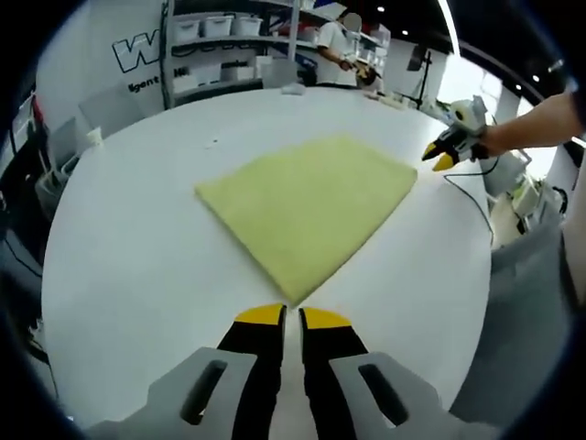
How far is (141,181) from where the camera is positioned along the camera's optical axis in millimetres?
273

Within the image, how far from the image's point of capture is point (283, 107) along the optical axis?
2.054 feet

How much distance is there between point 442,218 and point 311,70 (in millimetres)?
3522

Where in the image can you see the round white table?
(128, 266)

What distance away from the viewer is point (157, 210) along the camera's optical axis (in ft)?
0.754

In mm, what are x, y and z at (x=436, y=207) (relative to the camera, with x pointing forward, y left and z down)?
(298, -262, -23)

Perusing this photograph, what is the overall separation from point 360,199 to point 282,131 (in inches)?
11.05

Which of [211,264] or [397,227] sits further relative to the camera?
[397,227]

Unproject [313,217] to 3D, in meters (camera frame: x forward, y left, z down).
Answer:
(0.240, -0.021, -0.003)

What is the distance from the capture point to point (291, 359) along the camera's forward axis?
0.132m

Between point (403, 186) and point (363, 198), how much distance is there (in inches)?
4.35

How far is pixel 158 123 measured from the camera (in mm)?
518

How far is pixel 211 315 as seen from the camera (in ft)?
0.494

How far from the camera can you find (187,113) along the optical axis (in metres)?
0.578

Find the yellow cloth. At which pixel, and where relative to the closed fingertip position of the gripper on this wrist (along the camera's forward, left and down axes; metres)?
(307, 203), offset (0.132, -0.016, -0.071)

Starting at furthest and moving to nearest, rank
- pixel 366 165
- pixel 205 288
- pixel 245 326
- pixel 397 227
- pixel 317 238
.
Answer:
pixel 366 165
pixel 397 227
pixel 317 238
pixel 205 288
pixel 245 326

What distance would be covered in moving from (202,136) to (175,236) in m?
0.317

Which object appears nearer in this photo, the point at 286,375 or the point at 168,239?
the point at 286,375

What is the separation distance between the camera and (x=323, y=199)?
26.6 cm
